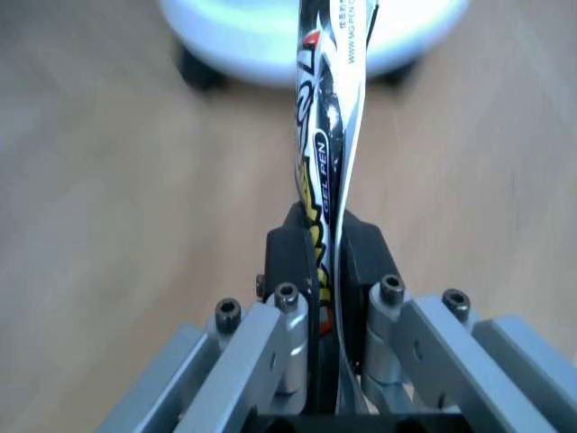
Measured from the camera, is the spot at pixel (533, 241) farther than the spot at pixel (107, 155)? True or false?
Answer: false
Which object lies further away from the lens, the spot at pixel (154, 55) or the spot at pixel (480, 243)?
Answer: The spot at pixel (154, 55) lies farther out.
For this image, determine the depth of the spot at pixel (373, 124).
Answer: Estimated at 0.356 m.
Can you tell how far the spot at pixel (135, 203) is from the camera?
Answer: 0.340 m or so.
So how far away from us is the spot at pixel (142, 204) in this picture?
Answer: 0.338 m from the camera.
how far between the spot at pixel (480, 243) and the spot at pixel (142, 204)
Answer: It's about 0.363 m.
